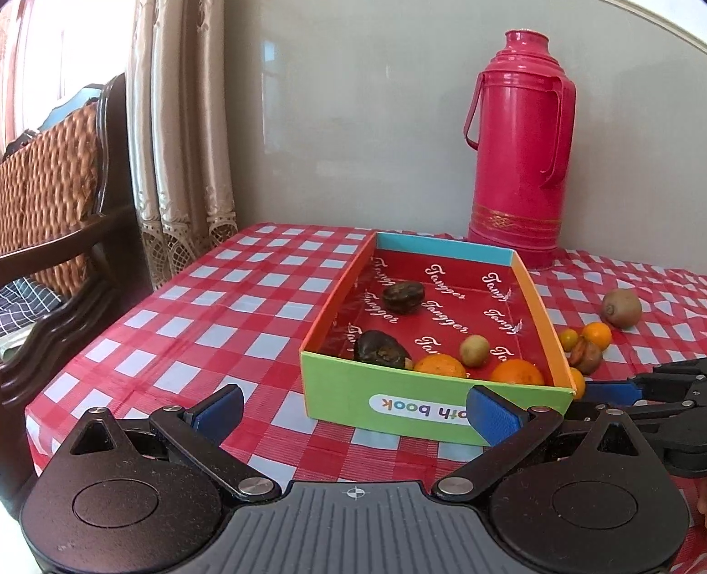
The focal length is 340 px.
what is distance of the spot at (543, 413) to the camera -> 8.7 cm.
Please report the distance between the lens and the spot at (316, 233). -> 58.5 cm.
depth from camera for the spot at (452, 52) -> 47.8 cm.
is the camera less than 83 cm away from the spot at (197, 316)
Reply YES or NO. -> YES.
How far does the spot at (617, 440) lie from the point of view of this shot? -> 6.9 cm.
From the camera's point of view, how much farther is the spot at (366, 475) than the spot at (233, 397)? -> 5.9 cm.
